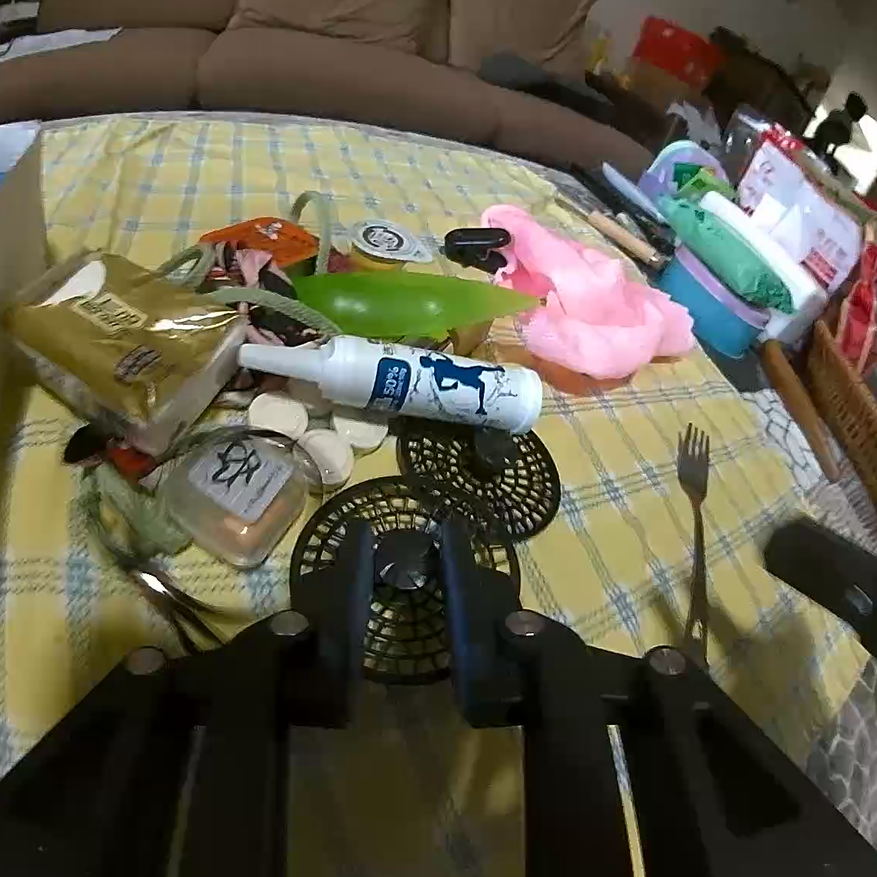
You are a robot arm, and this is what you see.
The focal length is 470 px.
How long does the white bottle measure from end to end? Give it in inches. about 4.1 inches
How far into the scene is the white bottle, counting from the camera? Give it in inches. about 5.7 inches
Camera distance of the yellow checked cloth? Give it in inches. about 3.5 inches
